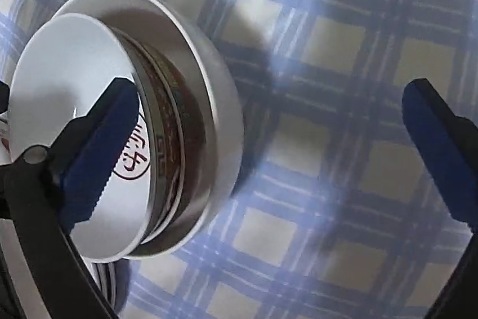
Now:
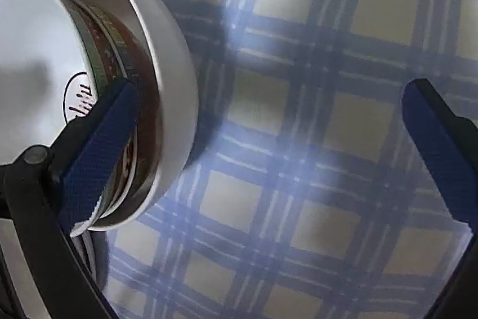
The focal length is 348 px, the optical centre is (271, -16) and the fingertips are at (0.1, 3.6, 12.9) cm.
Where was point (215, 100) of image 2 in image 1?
[258, 142]
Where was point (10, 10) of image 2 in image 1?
[56, 40]
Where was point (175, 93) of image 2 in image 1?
[226, 134]
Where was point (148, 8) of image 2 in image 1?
[200, 49]
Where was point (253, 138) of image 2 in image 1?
[292, 179]
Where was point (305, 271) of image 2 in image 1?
[330, 303]
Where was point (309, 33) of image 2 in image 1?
[353, 84]
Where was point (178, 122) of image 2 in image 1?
[225, 161]
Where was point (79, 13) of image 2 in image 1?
[134, 53]
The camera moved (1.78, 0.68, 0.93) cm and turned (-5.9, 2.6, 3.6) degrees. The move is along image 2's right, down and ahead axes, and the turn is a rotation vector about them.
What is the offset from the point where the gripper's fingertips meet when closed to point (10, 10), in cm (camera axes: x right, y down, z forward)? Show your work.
Match in image 1: (56, 40)
Lens distortion: too large to triangulate
Depth by eye ≈ 13.7 cm
Right of the camera ≈ -13.0 cm
Down from the camera ≈ 1.3 cm
Offset = (right, down, depth) - fingertips = (-13.0, 1.3, 13.7) - (0.1, 3.6, 12.9) = (-13.1, -2.3, 0.8) cm
If I closed now, would that point be between the fingertips? no
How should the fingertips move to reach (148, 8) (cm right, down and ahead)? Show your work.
Match in image 1: (200, 49)
Lens distortion: too large to triangulate
Depth by eye ≈ 13.2 cm
Right of the camera ≈ -4.9 cm
Down from the camera ≈ 1.0 cm
Offset = (right, down, depth) - fingertips = (-4.9, 1.0, 13.2) - (0.1, 3.6, 12.9) = (-5.0, -2.6, 0.3) cm
If I closed now, would that point be between the fingertips? no
